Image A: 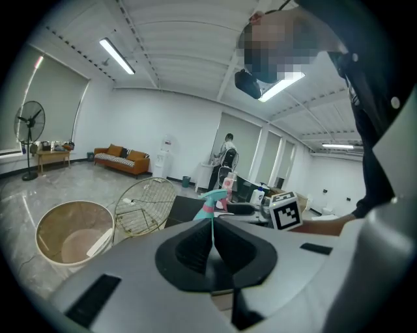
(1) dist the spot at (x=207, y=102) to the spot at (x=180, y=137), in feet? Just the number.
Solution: 4.5
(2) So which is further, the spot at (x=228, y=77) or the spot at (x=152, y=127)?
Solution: spot at (x=152, y=127)
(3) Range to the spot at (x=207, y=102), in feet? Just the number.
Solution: 8.8
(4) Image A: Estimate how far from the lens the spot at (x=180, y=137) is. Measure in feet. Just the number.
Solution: 9.1
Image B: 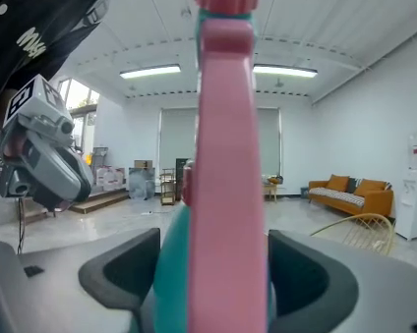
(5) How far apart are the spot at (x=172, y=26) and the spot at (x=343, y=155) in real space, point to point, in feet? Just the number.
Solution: 13.2
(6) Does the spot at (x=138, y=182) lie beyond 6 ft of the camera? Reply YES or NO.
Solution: YES
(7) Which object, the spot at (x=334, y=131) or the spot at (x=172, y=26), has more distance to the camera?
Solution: spot at (x=334, y=131)
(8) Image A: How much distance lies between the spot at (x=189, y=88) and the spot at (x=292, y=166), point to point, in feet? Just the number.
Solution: 15.7
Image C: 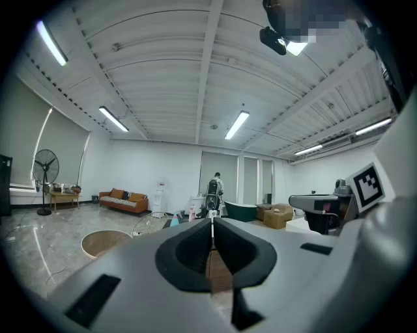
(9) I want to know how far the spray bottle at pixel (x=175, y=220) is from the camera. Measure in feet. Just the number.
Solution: 2.5
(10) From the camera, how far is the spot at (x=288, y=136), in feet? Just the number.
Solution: 8.7
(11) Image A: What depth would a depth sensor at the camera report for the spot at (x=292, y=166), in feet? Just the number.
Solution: 11.2
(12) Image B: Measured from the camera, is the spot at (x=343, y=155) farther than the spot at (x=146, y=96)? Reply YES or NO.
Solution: NO
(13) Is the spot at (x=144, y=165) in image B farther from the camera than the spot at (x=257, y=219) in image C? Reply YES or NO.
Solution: YES
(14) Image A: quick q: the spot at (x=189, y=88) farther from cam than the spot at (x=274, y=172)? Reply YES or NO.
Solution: NO
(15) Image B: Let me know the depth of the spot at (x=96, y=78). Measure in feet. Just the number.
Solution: 9.1
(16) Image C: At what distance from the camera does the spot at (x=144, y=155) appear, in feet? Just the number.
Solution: 10.8
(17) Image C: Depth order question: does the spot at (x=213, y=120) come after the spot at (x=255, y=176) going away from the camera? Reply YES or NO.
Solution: NO
